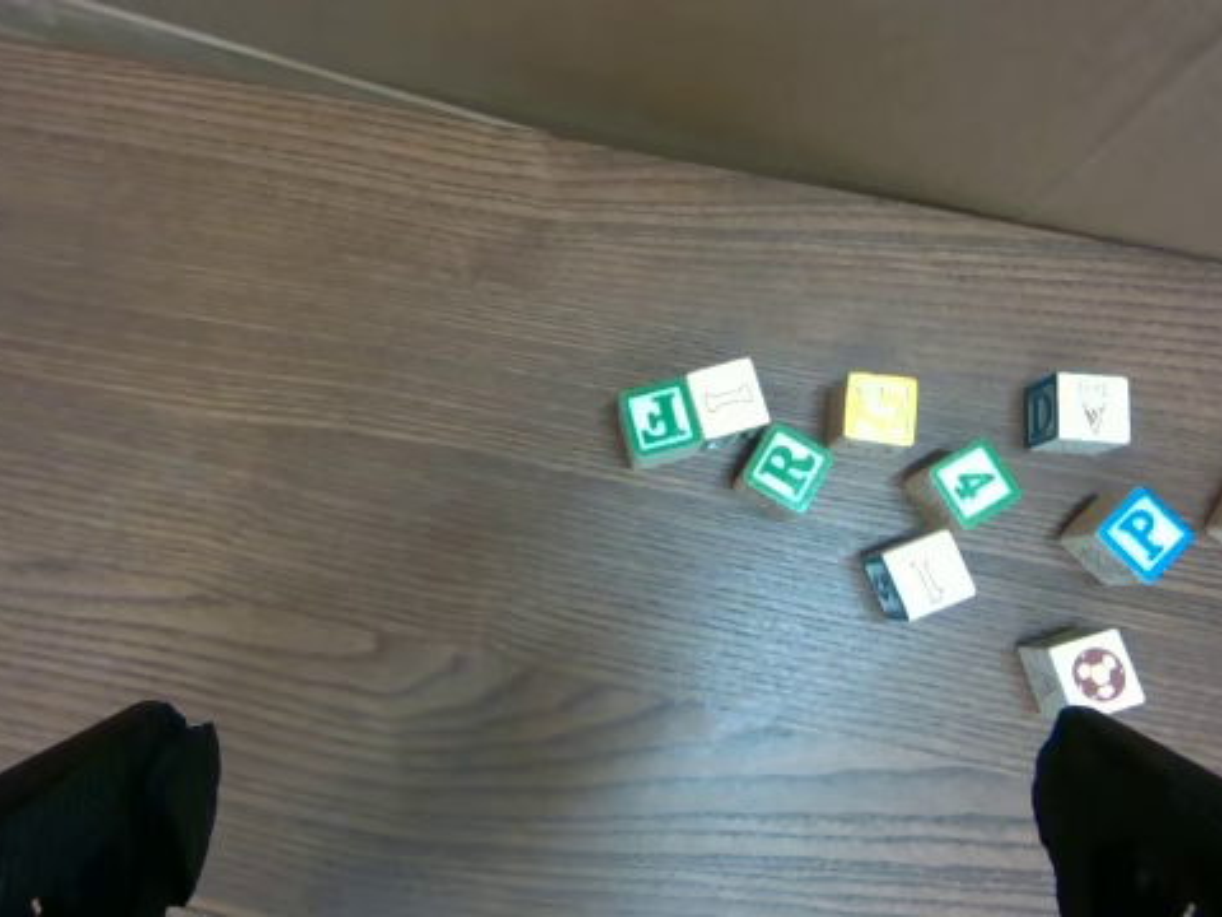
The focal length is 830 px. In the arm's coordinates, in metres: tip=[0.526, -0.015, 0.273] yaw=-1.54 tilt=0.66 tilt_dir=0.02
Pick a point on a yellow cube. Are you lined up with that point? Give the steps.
Yellow cube: at (874, 398)
Going straight down, the gripper lands at: (586, 666)
Gap right in the image ≈ 0.123 m
Gap up in the image ≈ 0.115 m
Image right, in the arm's axes = (cos(yaw), sin(yaw)) = (cos(-1.54), sin(-1.54)) = (0.031, -1.000)
Image up, in the arm's axes = (-sin(yaw), cos(yaw)) = (1.000, 0.031)
Move = gap right × image right + gap up × image up = 0.123 × (0.031, -1.000) + 0.115 × (1.000, 0.031) = (0.119, -0.119) m
New position = tip + move = (0.526, -0.015) + (0.119, -0.119) = (0.645, -0.134) m
Length of the move = √(0.119² + (-0.119)²) = 0.168 m
Lined up (within 0.02 m)? 0.168 ≥ 0.02, so no
